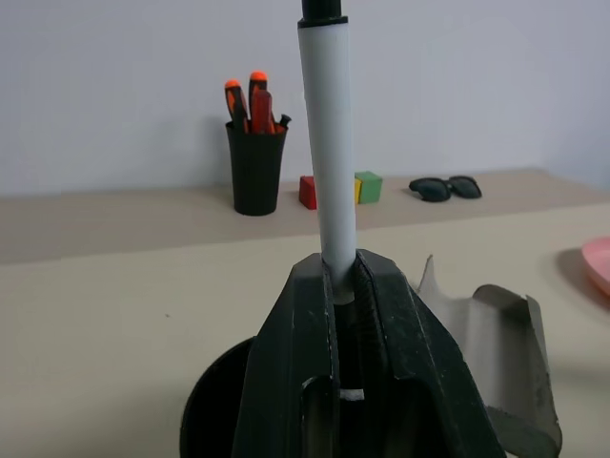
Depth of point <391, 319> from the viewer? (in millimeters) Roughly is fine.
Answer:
67 millimeters from the camera.
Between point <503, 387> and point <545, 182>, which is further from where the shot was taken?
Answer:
My answer is point <545, 182>.
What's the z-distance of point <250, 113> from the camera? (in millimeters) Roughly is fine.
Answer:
I'd say 484 millimeters.
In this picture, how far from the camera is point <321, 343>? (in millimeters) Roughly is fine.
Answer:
Close to 63 millimeters.
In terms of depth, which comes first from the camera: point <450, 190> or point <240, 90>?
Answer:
Point <240, 90>.
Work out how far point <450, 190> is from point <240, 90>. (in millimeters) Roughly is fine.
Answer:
roughly 397 millimeters
